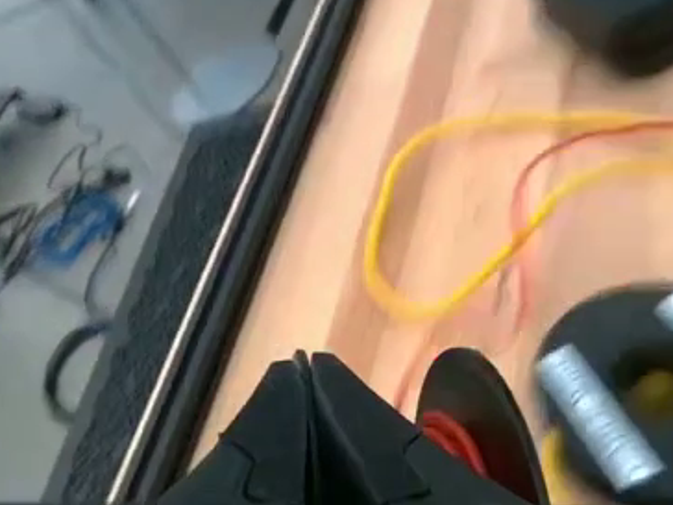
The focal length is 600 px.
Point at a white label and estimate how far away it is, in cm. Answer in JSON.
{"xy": [622, 452], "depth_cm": 17.0}
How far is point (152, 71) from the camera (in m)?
2.222
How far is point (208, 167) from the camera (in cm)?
73.1
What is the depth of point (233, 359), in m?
0.308
